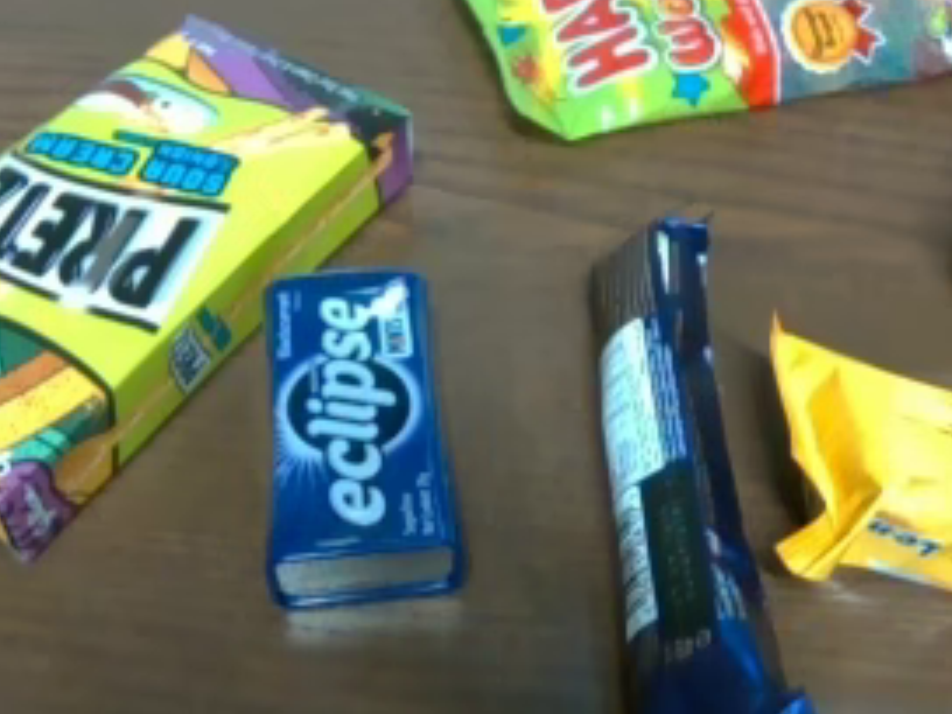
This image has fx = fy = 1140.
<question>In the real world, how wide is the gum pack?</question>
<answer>I'd estimate 35 mm.</answer>
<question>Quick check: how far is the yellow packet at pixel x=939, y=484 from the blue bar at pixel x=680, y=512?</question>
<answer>I get 51 mm.</answer>
